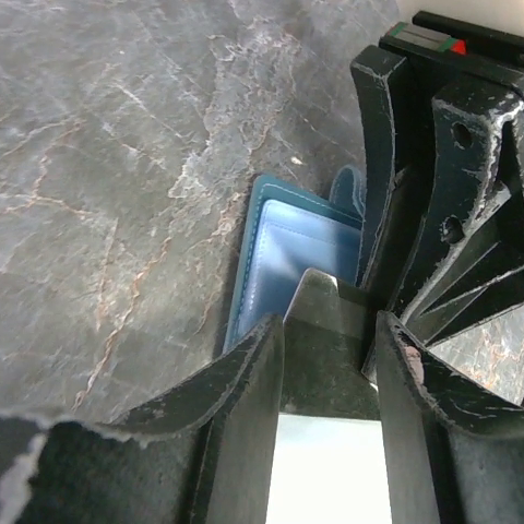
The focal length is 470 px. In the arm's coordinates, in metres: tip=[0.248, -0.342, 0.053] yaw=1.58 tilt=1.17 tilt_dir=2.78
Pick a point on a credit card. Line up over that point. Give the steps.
Credit card: pixel (332, 338)
Going straight down, the gripper lands at: (252, 325)
Offset right in the picture ≈ 0.021 m
Offset up in the picture ≈ -0.005 m
Picture right, in the arm's axes = (cos(yaw), sin(yaw)) = (cos(1.58), sin(1.58)) = (-0.009, 1.000)
Picture up, in the arm's axes = (-sin(yaw), cos(yaw)) = (-1.000, -0.009)
Move = offset right × picture right + offset up × picture up = 0.021 × (-0.009, 1.000) + (-0.005) × (-1.000, -0.009) = (0.005, 0.021) m
Goal = tip + move = (0.248, -0.342) + (0.005, 0.021) = (0.253, -0.321) m
Distance to move = √(0.005² + 0.021²) = 0.022 m
Lined up already (within 0.02 m)? 0.022 ≥ 0.02, so no
